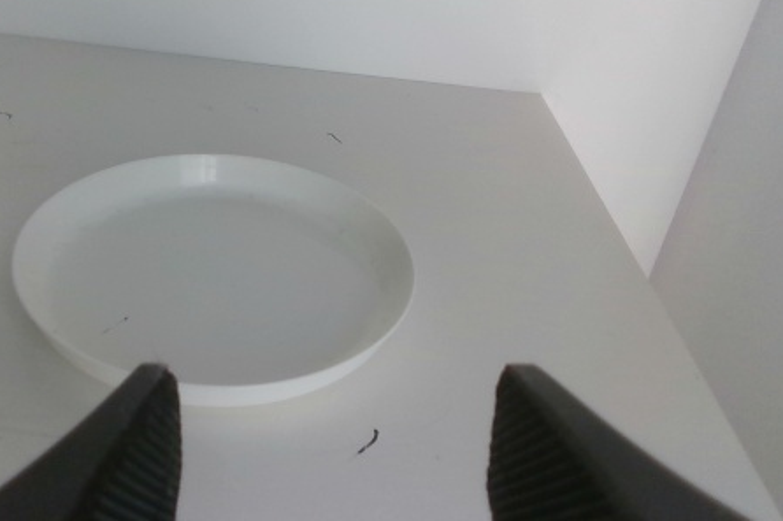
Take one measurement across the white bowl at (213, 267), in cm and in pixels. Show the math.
True size ≈ 18.1 cm
Edge pixels: (13, 280), (413, 280)
Size in pixels = 413 − 13 = 400 px
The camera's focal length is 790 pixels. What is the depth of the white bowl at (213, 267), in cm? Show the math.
Depth = focal length × true size ÷ size in pixels = 790 × 18.1 ÷ 400 = 35.7 cm
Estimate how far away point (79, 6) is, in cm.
61.8
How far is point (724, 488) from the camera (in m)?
0.309
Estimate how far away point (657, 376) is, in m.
0.361
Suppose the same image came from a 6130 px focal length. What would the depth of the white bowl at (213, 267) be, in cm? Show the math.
Depth = focal length × true size ÷ size in pixels = 6130 × 18.1 ÷ 400 = 277.4 cm
